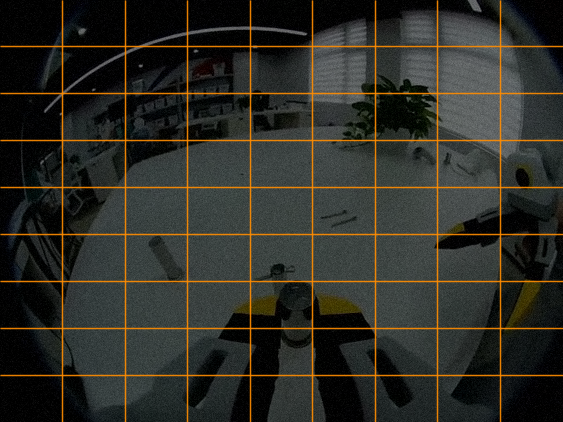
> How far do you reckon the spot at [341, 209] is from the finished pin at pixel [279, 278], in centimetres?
about 22 cm
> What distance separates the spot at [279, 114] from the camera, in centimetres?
about 350 cm
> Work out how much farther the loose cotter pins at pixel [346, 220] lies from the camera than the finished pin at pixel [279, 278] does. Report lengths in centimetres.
about 16 cm
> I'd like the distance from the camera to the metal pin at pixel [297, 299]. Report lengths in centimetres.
about 9 cm
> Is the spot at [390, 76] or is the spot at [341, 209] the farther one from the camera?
the spot at [390, 76]
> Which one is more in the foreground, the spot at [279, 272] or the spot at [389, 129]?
the spot at [279, 272]
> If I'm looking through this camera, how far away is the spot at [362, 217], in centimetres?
about 32 cm
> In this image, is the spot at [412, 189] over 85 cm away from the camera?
no
